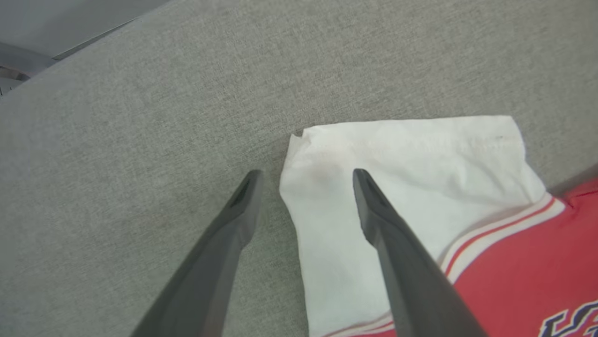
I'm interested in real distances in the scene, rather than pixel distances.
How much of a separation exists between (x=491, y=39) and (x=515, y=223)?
0.359 ft

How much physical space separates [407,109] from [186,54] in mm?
134

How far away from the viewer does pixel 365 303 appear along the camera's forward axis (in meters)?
0.126

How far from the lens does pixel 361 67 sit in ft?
0.427

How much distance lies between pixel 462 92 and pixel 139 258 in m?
0.216

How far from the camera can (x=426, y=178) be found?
0.413ft

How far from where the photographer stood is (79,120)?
13.6 centimetres

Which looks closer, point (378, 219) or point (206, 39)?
point (378, 219)

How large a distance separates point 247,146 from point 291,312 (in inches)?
4.16

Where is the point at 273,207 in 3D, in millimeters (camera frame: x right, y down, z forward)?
(-15, 27, 133)

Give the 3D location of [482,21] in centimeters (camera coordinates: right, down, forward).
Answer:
(10.8, -8.2, 12.9)

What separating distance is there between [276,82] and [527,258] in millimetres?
188

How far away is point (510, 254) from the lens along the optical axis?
0.441ft

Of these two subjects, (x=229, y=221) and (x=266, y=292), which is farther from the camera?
(x=266, y=292)

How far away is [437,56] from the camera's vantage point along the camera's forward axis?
0.424 ft

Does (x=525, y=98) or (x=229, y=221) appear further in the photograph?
(x=525, y=98)

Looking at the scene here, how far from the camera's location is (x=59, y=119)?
0.452 feet

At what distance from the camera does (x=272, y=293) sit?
138mm

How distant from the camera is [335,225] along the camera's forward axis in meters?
0.130

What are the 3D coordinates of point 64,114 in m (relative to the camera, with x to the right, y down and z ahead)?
(-0.148, -0.029, 0.138)

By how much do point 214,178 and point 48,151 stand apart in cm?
11.1
